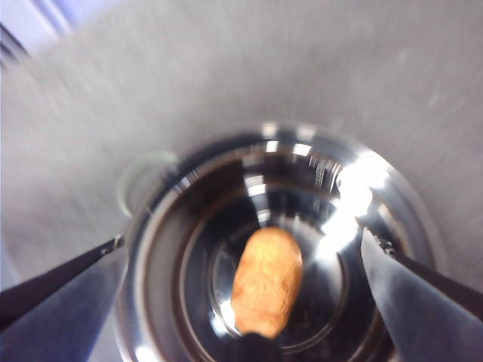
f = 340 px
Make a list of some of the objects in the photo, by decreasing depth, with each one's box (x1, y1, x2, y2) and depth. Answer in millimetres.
1. shiny metal bowl: [116, 124, 446, 362], 349 mm
2. orange potato: [231, 227, 303, 339], 274 mm

